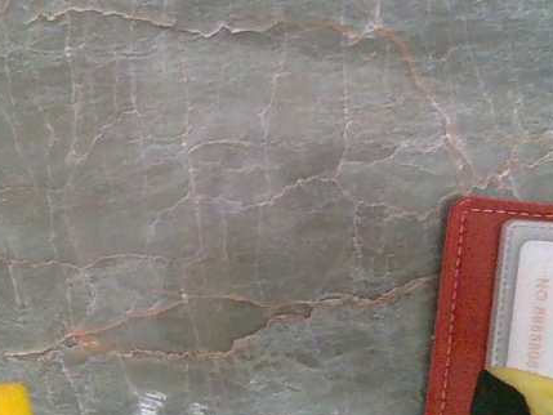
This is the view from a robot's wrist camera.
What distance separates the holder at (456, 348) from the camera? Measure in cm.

It's roughly 13.8 centimetres from the lens.

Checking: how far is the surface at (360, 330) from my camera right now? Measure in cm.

14.4 centimetres.

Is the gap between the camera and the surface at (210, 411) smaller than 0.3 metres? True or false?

true

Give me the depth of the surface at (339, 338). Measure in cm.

That's 14.4 centimetres.

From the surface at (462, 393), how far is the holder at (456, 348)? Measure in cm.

Around 1.2 centimetres.

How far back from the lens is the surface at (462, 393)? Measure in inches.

5.5 inches from the camera.

